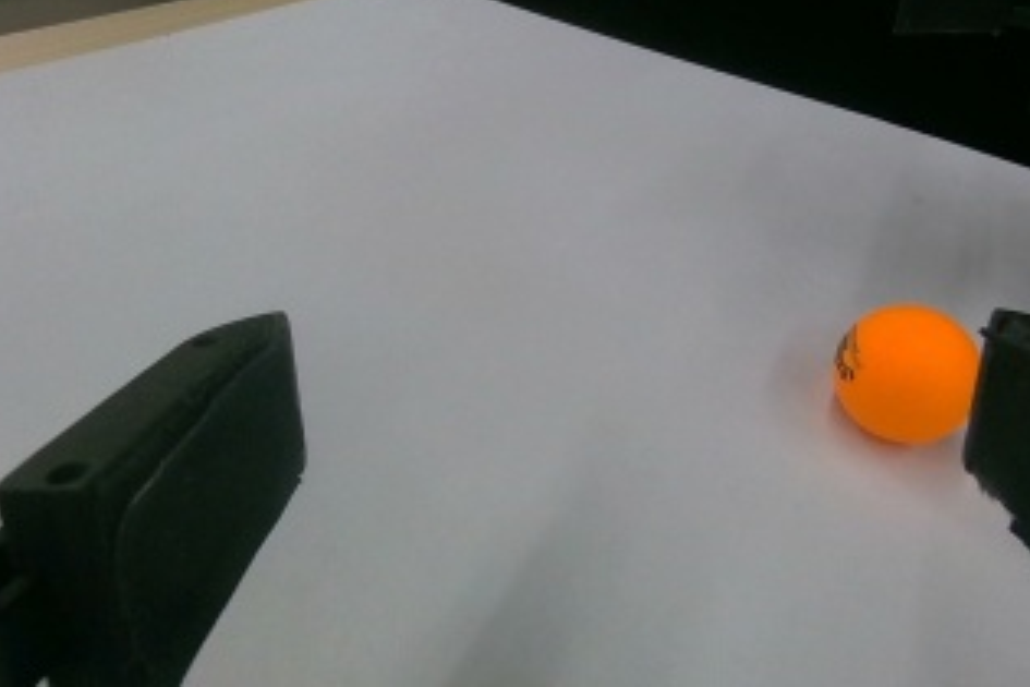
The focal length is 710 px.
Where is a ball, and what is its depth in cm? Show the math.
Location: (907, 351)
Edges: (907, 305), (907, 443)
Span in the image = 443 - 305 = 138 px
Actual span ≈ 3.9 cm
Distance = focal length · actual span / span in the image = 710 · 3.9 / 138 = 20.1 cm
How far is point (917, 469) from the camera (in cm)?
20.8
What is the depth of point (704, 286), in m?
0.265
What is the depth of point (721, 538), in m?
0.182
